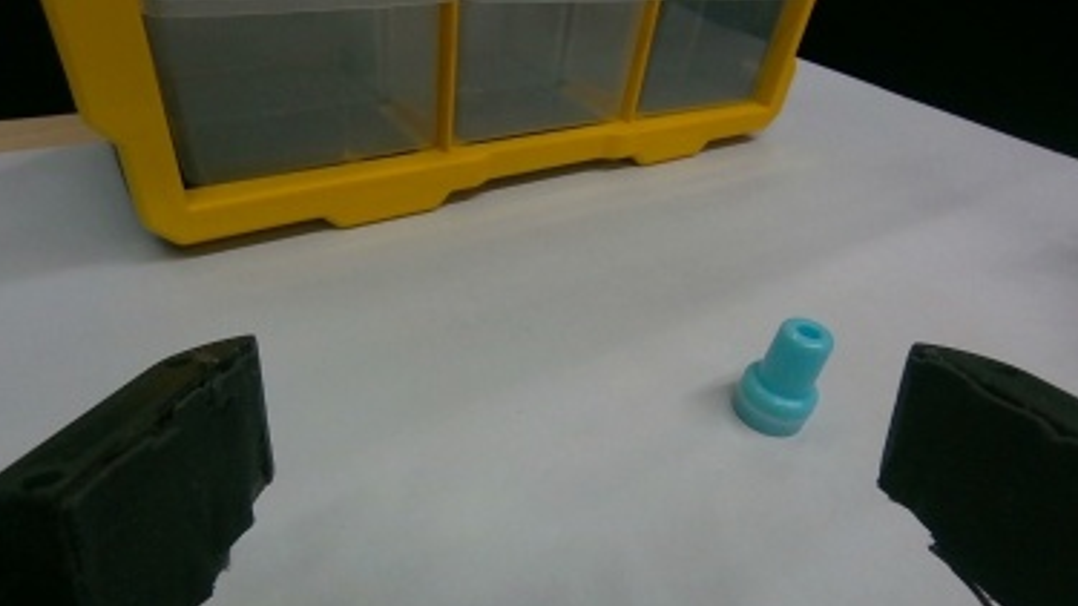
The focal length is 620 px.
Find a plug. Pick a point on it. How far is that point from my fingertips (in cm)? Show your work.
Where the fingertips would meet: at (574, 377), depth ~ 11.2 cm
Plug: at (783, 380), depth ~ 20.7 cm
Forward = object depth - fingertip depth = 20.7 - 11.2 = 9.5 cm
Right of the fingertips ~ 7.9 cm
Down from the fingertips ~ 0.7 cm
Distance = sqrt(forward**2 + right**2 + down**2) = sqrt(9.5**2 + 7.9**2 + 0.7**2) = 12.4 cm
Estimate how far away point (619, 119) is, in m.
0.360
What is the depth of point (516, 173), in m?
0.330
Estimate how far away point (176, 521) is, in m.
0.069
